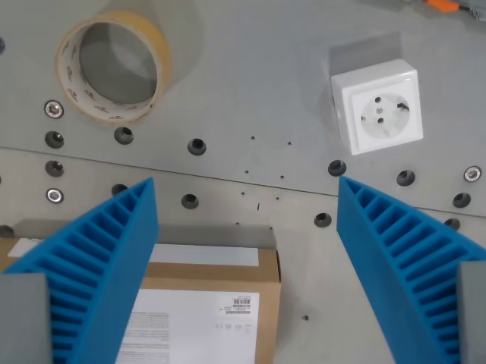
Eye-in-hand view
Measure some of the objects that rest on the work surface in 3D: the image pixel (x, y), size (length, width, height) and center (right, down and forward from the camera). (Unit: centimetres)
1. yellow tape roll: [76, 89]; [8.8, 8.2, 5.0]; [-10.5, -9.7, 39.0] cm
2. white power socket: [377, 106]; [6.5, 6.2, 5.1]; [11.4, -6.8, 40.4] cm

